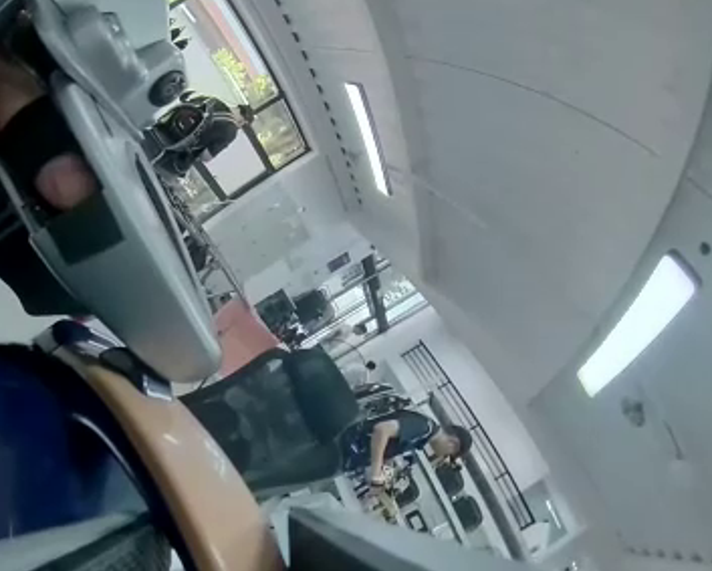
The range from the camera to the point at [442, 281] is 12.6 ft.
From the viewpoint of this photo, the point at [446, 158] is 8.7 ft away.
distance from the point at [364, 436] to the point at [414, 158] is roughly 7.7 ft
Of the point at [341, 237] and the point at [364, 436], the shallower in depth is the point at [364, 436].
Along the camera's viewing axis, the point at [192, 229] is 4.9 ft out.
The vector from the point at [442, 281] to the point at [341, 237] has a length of 6.7 ft.
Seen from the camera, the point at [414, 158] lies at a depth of 9.4 ft.
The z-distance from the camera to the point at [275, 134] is 13.4 ft.
